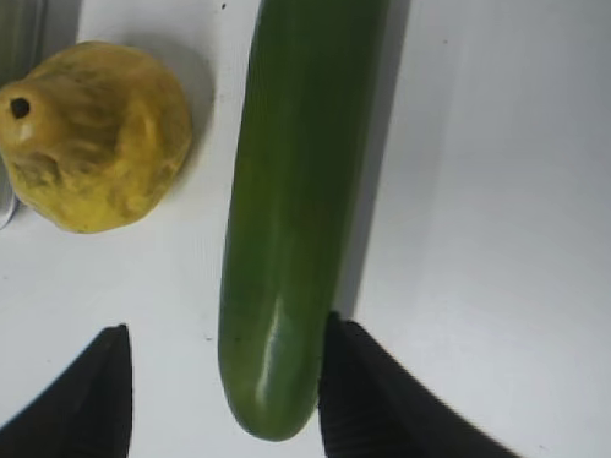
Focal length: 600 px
The gap from the gripper tips to the cucumber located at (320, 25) is around 11.1 centimeters.
